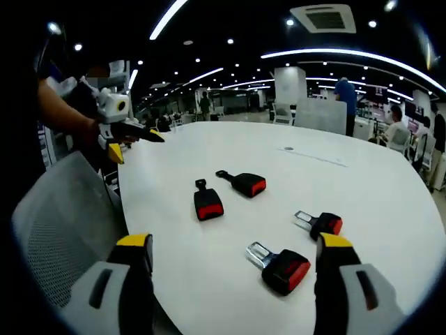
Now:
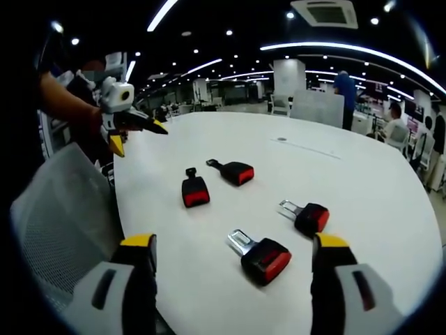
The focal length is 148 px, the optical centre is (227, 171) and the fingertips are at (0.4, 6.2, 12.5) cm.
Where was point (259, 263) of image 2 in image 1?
[279, 275]
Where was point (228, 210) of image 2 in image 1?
[243, 222]
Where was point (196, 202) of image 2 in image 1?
[210, 215]
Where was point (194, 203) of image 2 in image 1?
[208, 216]
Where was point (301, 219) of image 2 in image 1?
[316, 229]
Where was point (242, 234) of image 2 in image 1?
[261, 247]
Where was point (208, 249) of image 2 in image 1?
[225, 262]
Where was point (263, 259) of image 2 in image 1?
[284, 271]
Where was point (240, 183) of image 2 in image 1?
[253, 194]
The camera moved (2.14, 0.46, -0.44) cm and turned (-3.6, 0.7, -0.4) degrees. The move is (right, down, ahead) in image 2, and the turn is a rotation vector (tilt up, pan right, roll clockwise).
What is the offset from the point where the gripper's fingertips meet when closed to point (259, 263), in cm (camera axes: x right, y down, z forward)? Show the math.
In image 1: (279, 275)
Lens distortion: too large to triangulate
Depth by eye ≈ 13.4 cm
Right of the camera ≈ 3.4 cm
Down from the camera ≈ 10.0 cm
Offset = (right, down, depth) − fingertips = (3.4, 10.0, 13.4) − (0.4, 6.2, 12.5) = (3.0, 3.8, 0.9) cm
Between the fingers? no
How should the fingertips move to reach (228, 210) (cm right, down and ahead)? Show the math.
In image 1: (243, 222)
Lens distortion: small
Without the rotation = (243, 222) rotated by (3.6, -0.7, 0.4) degrees = (241, 212)
Shift in x = 241 − 228 = 13 px
Pixels from centre = 241 − 227 = 14 px
Depth = (focal length × move right − pixels from centre × move ahead) / shift = (148 × 2.14 − 14 × (-0.44)) / 13 = (316.72 − (-6.16)) / 13 = 322.88 / 13 = 24.8 cm
Right of the camera ≈ 0.2 cm
Down from the camera ≈ 6.8 cm
Offset = (right, down, depth) − fingertips = (0.2, 6.8, 24.8) − (0.4, 6.2, 12.5) = (-0.2, 0.6, 12.3) cm
Between the fingers? no
